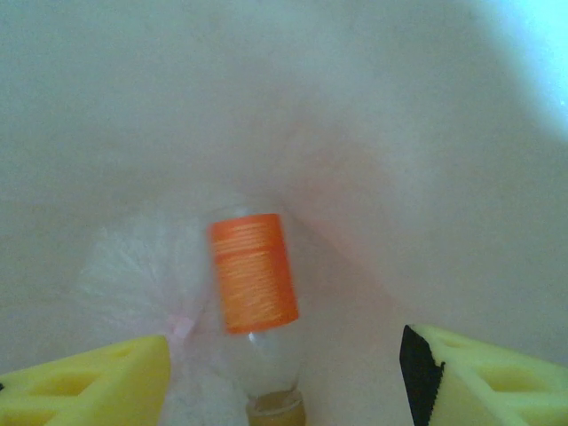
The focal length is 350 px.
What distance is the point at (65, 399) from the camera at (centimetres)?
6.1 centimetres.
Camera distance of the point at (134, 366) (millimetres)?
76 millimetres.
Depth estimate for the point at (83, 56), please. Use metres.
0.143 metres.
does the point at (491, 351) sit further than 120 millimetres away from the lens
No.
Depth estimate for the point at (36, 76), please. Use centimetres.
14.1 centimetres.
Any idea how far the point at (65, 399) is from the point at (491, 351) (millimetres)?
83 millimetres.
